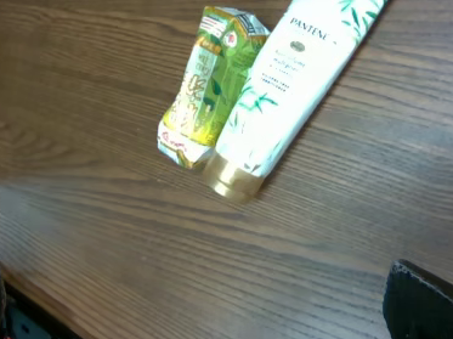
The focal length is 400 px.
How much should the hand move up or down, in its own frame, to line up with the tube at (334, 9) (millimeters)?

Up: 36 mm.

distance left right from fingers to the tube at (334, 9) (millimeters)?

Right: 105 mm.

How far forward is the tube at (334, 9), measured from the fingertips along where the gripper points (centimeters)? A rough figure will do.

Approx. 24 cm.

